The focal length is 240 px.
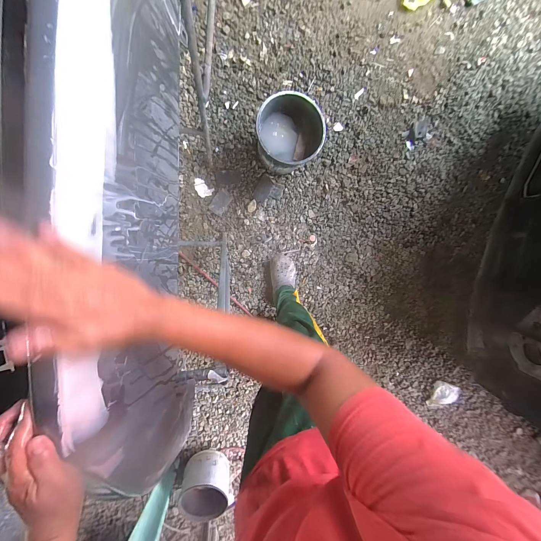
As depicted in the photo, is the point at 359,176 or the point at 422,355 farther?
the point at 422,355

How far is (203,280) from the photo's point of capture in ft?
3.779

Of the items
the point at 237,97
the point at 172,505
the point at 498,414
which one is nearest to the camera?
the point at 237,97

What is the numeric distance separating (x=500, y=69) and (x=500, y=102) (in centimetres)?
13.8

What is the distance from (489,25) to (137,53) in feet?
5.220

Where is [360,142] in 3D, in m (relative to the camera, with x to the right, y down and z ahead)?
(0.425, -0.601, 1.122)

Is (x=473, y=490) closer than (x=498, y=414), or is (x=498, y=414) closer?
(x=473, y=490)

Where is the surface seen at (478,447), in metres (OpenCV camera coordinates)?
(1.262, 1.074, 1.447)

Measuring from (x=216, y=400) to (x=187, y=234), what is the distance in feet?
2.841

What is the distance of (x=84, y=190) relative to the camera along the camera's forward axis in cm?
27.0

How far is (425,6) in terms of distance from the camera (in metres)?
1.036

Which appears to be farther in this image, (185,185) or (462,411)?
(462,411)

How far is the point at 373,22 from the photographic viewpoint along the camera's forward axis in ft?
3.440

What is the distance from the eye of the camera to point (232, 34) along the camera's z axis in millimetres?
1018

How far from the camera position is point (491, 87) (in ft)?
3.558

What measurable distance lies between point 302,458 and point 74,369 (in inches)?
16.39

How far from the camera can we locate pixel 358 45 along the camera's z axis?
41.50 inches

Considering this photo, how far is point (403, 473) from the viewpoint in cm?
18.8

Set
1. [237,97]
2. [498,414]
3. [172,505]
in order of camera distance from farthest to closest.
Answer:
1. [498,414]
2. [172,505]
3. [237,97]

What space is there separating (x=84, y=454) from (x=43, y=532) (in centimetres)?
7.2

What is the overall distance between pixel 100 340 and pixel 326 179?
1112 mm

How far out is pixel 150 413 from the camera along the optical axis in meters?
0.419

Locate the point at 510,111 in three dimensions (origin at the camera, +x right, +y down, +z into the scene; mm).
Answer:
(1115, -740, 1107)
